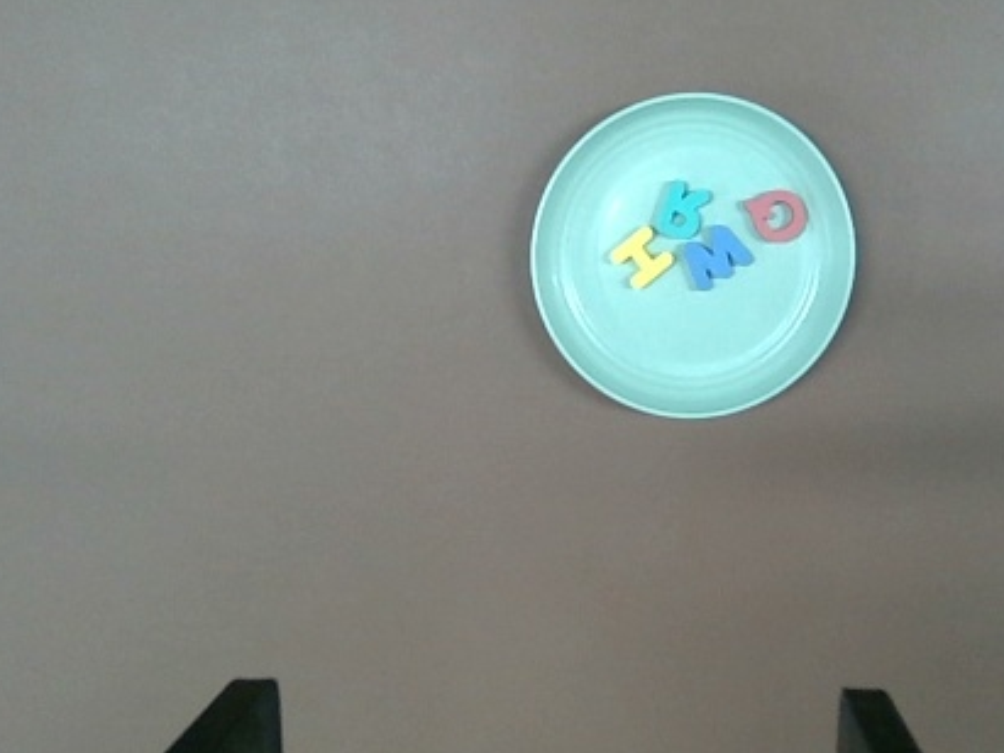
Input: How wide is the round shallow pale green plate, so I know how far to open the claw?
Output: about 19.8 cm
